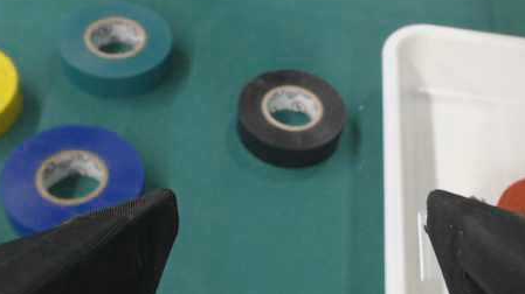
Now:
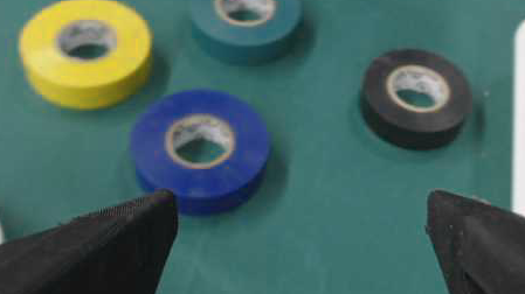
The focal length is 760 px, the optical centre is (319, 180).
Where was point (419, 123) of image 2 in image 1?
[296, 141]
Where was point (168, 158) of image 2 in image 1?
[39, 196]
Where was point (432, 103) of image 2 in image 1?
[307, 121]
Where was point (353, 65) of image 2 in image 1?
[228, 90]
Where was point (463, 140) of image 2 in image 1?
[340, 155]
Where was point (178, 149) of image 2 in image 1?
[50, 187]
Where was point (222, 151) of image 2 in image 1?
[97, 184]
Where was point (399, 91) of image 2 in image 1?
[275, 112]
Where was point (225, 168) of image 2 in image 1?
[99, 202]
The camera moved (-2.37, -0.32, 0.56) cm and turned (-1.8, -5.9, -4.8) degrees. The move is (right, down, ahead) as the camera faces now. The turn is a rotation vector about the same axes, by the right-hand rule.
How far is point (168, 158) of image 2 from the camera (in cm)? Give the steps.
Match in image 1: (39, 196)
Lens distortion: small
Corrected for the turn = (39, 196) rotated by (1.8, 5.9, 4.8) degrees = (125, 152)
Disparity in x = 125 - 168 = -43 px
Pixels from centre = 125 - 319 = -194 px
Depth = (focal length * move right - pixels from centre * move ahead) / disparity = (760 * (-2.37) - (-194) * 0.56) / (-43) = (-1801.2 - (-108.64)) / (-43) = -1692.56 / (-43) = 39.4 cm
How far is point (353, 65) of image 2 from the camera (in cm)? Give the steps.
Match in image 1: (228, 90)
Lens distortion: small
Corrected for the turn = (228, 90) rotated by (1.8, 5.9, 4.8) degrees = (315, 62)
Disparity in x = 315 - 353 = -38 px
Pixels from centre = 315 - 319 = -4 px
Depth = (focal length * move right - pixels from centre * move ahead) / disparity = (760 * (-2.37) - (-4) * 0.56) / (-38) = (-1801.2 - (-2.24)) / (-38) = -1798.96 / (-38) = 47.3 cm
